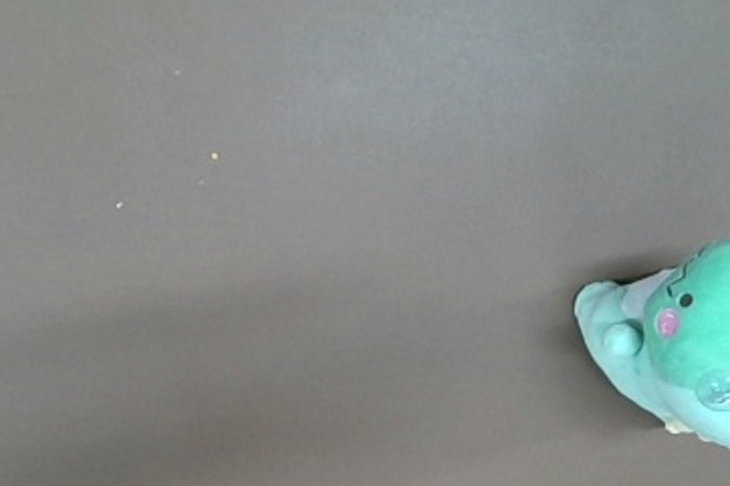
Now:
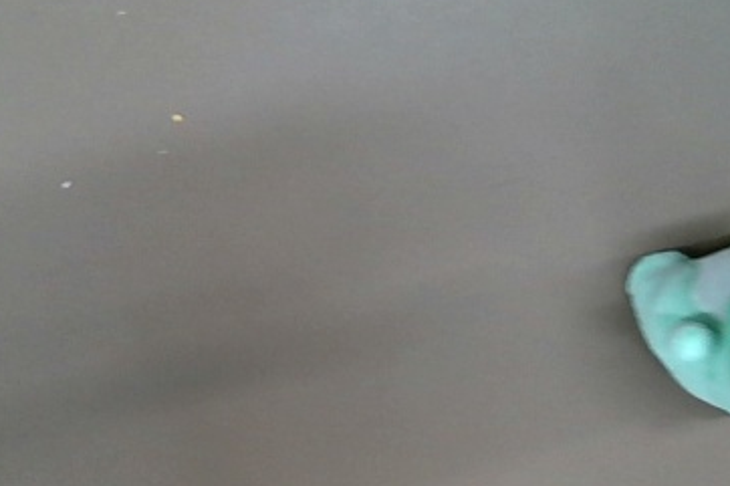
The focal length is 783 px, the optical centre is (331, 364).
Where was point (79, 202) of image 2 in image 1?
[128, 221]
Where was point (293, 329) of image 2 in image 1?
[297, 336]
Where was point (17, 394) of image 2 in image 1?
[56, 384]
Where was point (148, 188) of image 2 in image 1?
[186, 212]
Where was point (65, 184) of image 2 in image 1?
[118, 205]
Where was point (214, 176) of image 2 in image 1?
[241, 205]
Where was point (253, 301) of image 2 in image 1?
[265, 310]
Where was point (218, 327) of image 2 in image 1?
[235, 332]
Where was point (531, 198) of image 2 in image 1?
[495, 234]
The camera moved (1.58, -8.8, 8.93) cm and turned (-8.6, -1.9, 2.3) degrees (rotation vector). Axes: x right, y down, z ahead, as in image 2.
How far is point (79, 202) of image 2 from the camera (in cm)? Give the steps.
Match in image 1: (128, 221)
Lens distortion: small
With the camera's turn undone = (128, 221) rotated by (8.6, 1.9, -2.3) degrees = (140, 105)
Disparity in y = 105 - 202 = -97 px
Pixels from centre = 105 - 364 = -259 px
Depth = (focal length * move down - pixels from centre * move ahead) / disparity = (783 * (-8.8) - (-259) * 8.93) / (-97) = (-6890.4 - (-2312.87)) / (-97) = -4577.53 / (-97) = 47.2 cm
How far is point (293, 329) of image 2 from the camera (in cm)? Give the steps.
Match in image 1: (297, 336)
Lens distortion: small
With the camera's turn undone = (297, 336) rotated by (8.6, 1.9, -2.3) degrees = (319, 218)
Disparity in y = 218 - 329 = -111 px
Pixels from centre = 218 - 364 = -146 px
Depth = (focal length * move down - pixels from centre * move ahead) / disparity = (783 * (-8.8) - (-146) * 8.93) / (-111) = (-6890.4 - (-1303.78)) / (-111) = -5586.62 / (-111) = 50.3 cm
